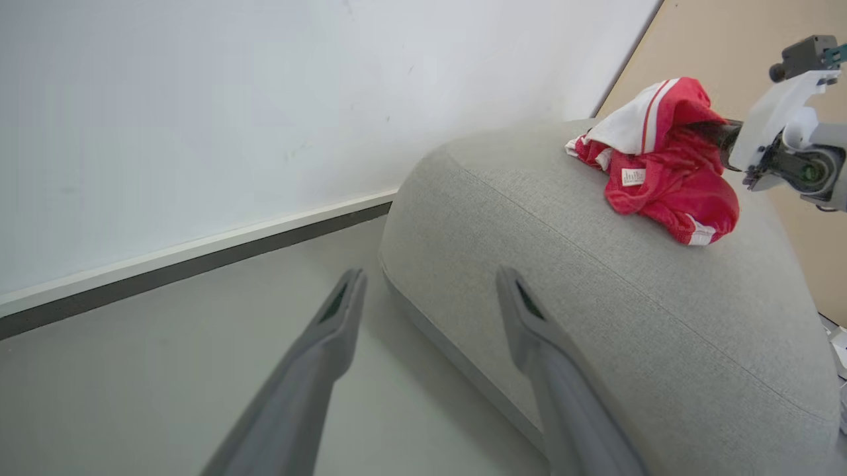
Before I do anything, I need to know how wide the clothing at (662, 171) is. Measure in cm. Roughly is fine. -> 13cm
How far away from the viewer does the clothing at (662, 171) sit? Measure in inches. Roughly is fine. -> 14in
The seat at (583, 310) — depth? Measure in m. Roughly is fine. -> 0.33m
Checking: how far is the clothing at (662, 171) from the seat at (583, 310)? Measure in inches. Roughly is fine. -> 8in
